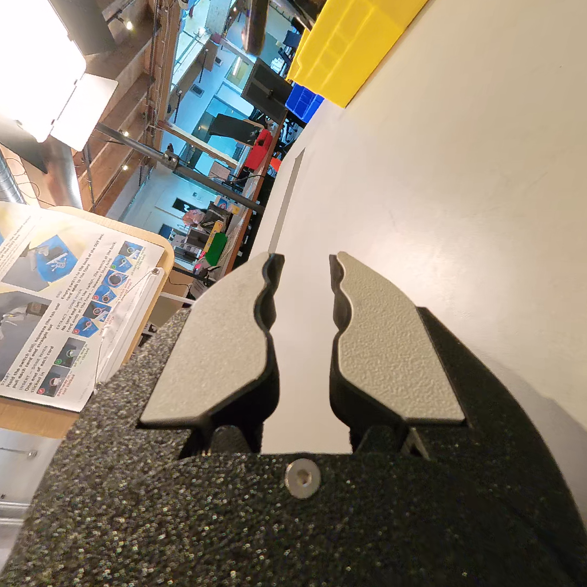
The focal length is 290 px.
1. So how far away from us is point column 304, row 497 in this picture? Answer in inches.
~2.0 inches
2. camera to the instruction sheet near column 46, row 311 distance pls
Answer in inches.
~18.4 inches
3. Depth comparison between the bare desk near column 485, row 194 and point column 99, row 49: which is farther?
point column 99, row 49
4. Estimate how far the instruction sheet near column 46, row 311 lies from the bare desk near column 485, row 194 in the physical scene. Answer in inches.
~22.8 inches
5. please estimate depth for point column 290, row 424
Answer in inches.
~9.9 inches
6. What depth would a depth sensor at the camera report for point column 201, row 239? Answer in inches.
~158.8 inches
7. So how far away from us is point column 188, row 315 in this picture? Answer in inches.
~3.6 inches
